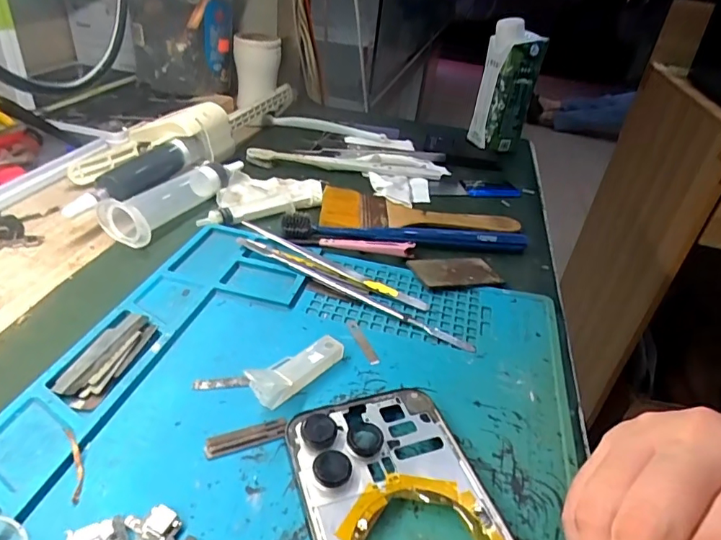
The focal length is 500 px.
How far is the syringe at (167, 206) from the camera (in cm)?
38.4
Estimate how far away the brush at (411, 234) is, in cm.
37.1
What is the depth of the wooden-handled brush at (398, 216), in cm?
41.4
